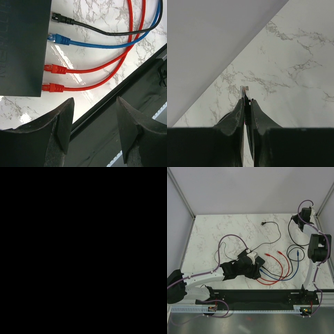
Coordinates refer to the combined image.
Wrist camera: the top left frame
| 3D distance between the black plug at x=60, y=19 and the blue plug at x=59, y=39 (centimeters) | 2.8 |
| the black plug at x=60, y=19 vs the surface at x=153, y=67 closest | black plug at x=60, y=19 |
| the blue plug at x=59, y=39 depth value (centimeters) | 20.1 |
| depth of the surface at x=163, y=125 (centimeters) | 7.3 |
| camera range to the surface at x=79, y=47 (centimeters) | 23.1 |
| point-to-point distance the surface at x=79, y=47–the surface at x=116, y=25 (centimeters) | 8.6 |
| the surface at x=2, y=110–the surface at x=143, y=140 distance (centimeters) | 20.3 |
